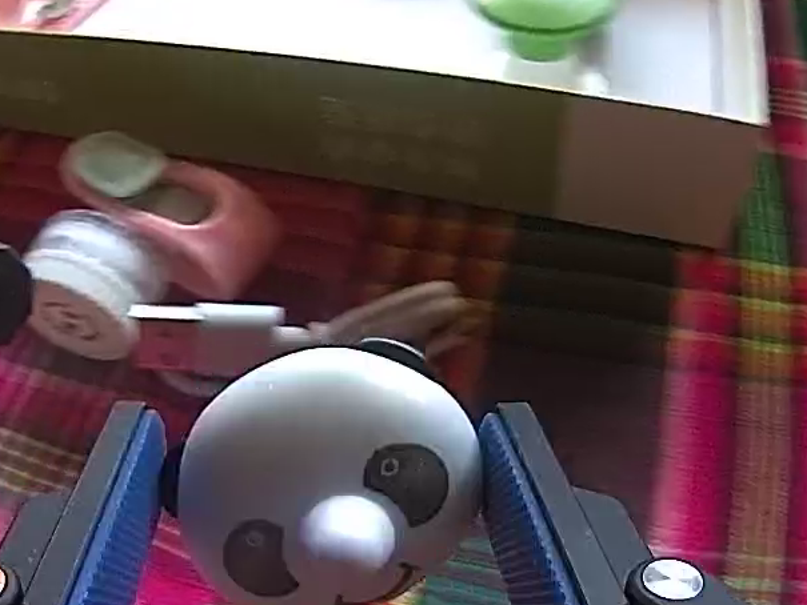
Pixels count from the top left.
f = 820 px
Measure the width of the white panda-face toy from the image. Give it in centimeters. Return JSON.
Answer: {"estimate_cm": 4.3}
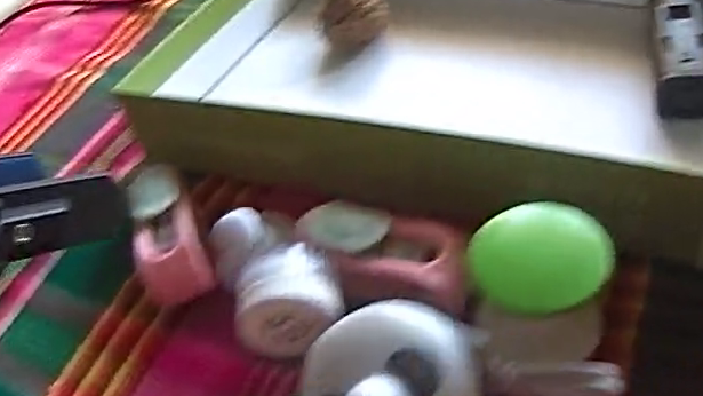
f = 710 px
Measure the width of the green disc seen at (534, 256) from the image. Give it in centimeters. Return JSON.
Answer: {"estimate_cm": 3.4}
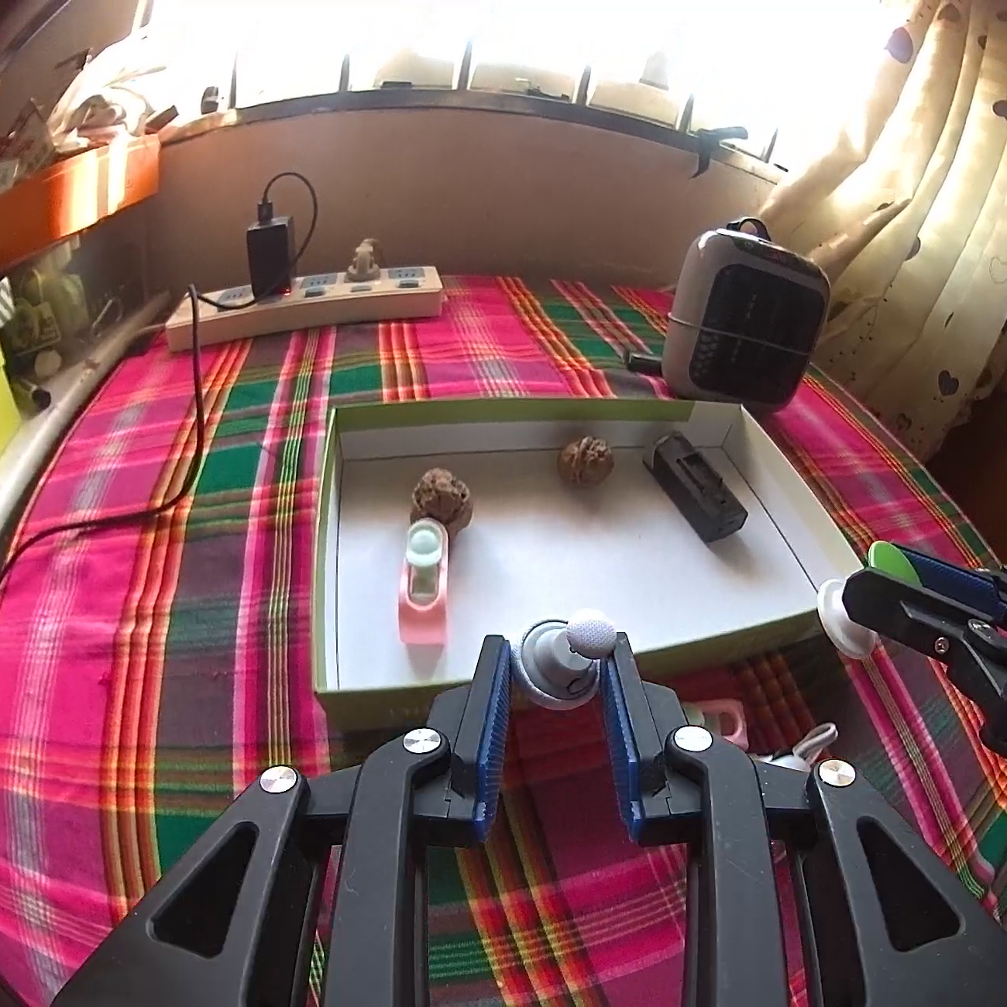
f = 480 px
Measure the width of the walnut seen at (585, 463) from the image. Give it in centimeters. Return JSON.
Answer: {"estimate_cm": 2.8}
